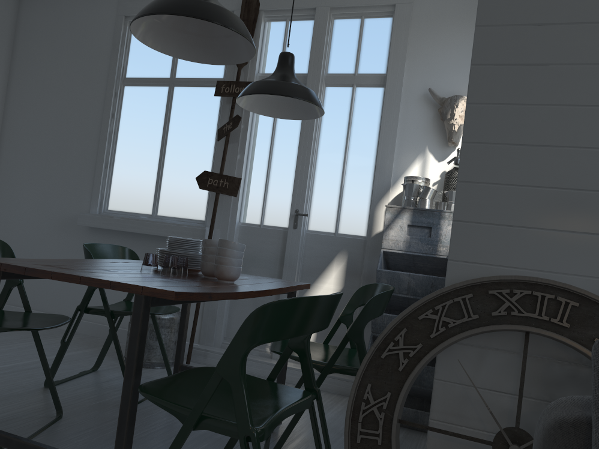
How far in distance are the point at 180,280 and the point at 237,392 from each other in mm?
1008

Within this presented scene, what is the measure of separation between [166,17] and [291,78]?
1108mm

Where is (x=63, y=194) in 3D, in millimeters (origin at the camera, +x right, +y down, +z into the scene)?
(-2505, -315, 5679)

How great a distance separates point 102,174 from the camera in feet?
18.1

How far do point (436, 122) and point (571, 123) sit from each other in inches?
101

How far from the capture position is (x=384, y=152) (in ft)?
14.7

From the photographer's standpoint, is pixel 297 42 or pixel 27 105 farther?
pixel 27 105

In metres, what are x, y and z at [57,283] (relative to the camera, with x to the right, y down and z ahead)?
(-2.55, 0.62, 5.61)

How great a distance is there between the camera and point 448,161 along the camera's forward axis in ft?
14.2

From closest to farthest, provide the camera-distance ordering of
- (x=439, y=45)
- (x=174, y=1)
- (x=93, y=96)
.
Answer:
(x=174, y=1) → (x=439, y=45) → (x=93, y=96)

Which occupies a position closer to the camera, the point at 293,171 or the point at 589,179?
the point at 589,179

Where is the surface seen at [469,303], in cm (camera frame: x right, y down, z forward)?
(60, 28, 188)

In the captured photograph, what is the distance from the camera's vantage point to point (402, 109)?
448cm

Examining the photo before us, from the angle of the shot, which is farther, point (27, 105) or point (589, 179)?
point (27, 105)

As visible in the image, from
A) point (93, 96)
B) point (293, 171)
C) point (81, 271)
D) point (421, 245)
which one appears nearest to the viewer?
point (81, 271)

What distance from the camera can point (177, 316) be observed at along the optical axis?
4507 mm

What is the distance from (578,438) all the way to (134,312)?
148 cm

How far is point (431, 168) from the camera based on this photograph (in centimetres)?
436

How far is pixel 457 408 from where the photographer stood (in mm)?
1922

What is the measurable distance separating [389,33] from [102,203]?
3282 mm

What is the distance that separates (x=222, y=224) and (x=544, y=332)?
358 cm

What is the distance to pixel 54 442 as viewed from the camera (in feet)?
8.85

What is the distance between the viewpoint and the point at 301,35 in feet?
16.2
